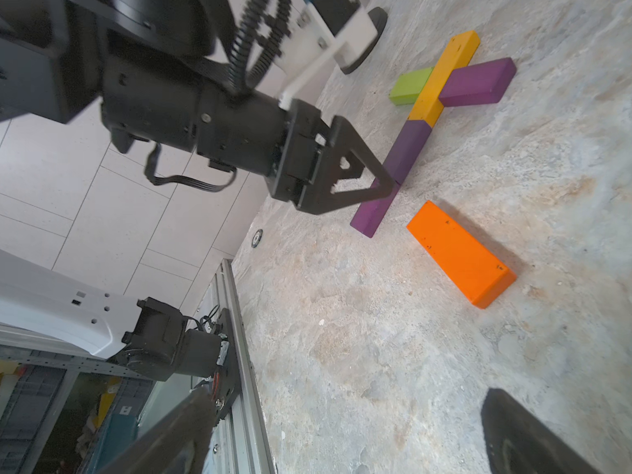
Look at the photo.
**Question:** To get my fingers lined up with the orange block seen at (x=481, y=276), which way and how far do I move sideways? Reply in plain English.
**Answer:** Measured left/right from the fingertips, the orange block seen at (x=481, y=276) sits 8.3 cm to the right.

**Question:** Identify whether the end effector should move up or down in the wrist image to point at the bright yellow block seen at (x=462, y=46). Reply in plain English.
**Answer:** For pointing at the bright yellow block seen at (x=462, y=46), the required shift in the wrist image is up.

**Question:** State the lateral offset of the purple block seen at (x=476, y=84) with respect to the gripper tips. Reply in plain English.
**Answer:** The lateral offset of the purple block seen at (x=476, y=84) from the gripper fingertips is 11.0 cm to the right.

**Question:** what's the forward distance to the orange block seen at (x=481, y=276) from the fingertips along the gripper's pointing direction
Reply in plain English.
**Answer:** Along the tool axis, the orange block seen at (x=481, y=276) sits beyond the tool tip by 8.4 cm.

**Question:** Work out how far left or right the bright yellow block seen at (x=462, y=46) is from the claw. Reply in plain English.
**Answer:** The side-to-side move that centers the gripper on the bright yellow block seen at (x=462, y=46) is 11.2 cm to the right.

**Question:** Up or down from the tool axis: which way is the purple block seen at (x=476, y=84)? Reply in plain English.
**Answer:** For pointing at the purple block seen at (x=476, y=84), the required vertical shift in the tool frame is up.

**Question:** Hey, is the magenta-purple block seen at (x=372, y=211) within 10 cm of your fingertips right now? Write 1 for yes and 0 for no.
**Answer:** 0

